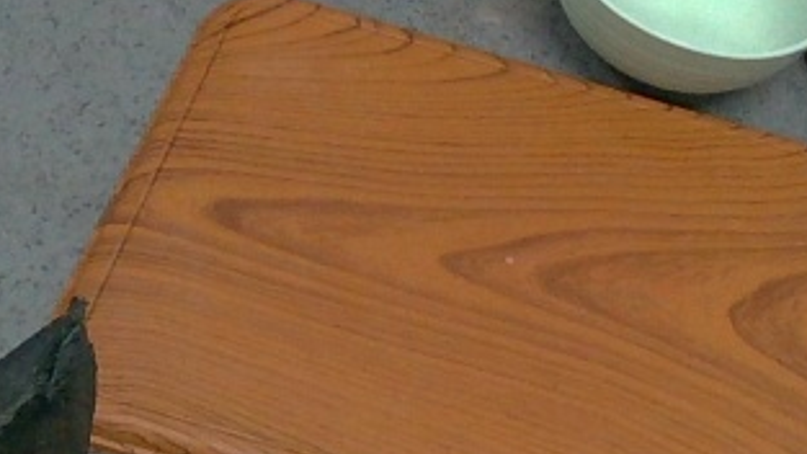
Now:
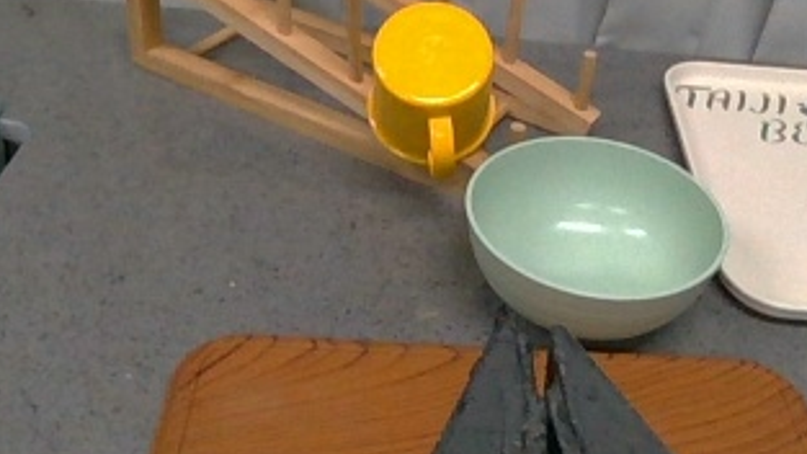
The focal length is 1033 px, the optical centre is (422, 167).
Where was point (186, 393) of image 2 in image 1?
[213, 43]
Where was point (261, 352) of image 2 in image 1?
[301, 18]
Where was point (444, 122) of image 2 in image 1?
out of view
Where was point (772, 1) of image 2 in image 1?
out of view
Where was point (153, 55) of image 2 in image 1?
out of view
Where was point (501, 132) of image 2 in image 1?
out of view
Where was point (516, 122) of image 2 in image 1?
out of view
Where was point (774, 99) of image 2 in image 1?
out of view
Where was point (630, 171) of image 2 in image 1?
out of view
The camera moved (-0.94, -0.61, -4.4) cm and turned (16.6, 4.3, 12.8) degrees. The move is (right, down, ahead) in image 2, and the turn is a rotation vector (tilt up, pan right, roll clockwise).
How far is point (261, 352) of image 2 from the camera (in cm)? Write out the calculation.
Same point in image 1: (301, 18)
Lens distortion: small
Corrected for the turn = (301, 18) rotated by (-16.6, -4.3, -12.8) degrees = (224, 357)
Disparity in x = 224 - 261 = -37 px
Pixels from centre = 224 - 422 = -198 px
Depth = (focal length * move right - pixels from centre * move ahead) / disparity = (1033 * (-0.94) - (-198) * (-4.4)) / (-37) = (-971.02 - 871.2) / (-37) = -1842.22 / (-37) = 49.8 cm
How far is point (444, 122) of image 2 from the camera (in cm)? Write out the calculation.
Same point in image 1: out of view, so can't triangulate
Depth by eye ~ 56.4 cm
